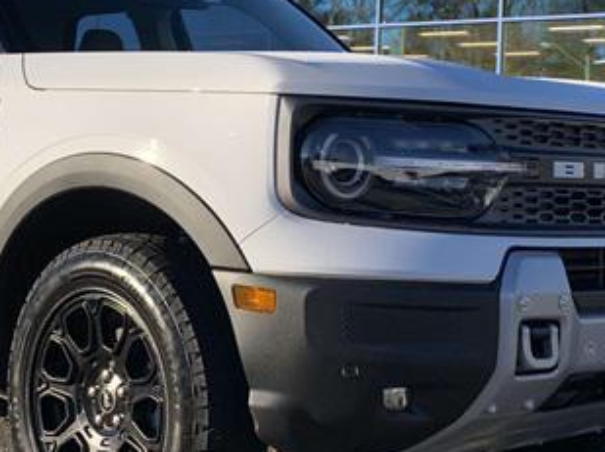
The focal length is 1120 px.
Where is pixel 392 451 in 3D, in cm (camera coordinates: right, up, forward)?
(22, -55, 281)

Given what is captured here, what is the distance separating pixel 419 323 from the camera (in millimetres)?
2652

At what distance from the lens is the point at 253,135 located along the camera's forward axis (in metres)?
2.78

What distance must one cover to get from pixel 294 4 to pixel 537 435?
94.0 inches

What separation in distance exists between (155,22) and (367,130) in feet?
5.13

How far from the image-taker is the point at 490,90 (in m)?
2.87

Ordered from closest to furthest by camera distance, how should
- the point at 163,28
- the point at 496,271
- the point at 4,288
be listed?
the point at 496,271
the point at 4,288
the point at 163,28

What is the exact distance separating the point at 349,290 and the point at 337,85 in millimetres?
512

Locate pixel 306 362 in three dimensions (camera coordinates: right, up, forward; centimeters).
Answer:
(1, -32, 267)

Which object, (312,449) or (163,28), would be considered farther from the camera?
(163,28)

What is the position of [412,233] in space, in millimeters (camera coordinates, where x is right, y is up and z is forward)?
(260, -17, 2707)

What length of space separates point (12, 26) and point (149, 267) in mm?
1166

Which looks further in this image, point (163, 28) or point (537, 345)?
point (163, 28)

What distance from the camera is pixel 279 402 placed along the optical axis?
272 cm

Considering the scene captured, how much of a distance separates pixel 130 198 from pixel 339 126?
26.9 inches

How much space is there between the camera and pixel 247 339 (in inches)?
109

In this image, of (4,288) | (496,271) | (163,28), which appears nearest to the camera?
(496,271)

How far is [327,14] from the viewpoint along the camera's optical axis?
19.4m

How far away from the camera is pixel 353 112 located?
9.12 feet

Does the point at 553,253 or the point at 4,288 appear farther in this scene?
the point at 4,288

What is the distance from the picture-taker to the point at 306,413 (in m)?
2.71

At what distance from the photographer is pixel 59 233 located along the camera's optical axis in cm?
345

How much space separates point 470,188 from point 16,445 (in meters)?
1.53
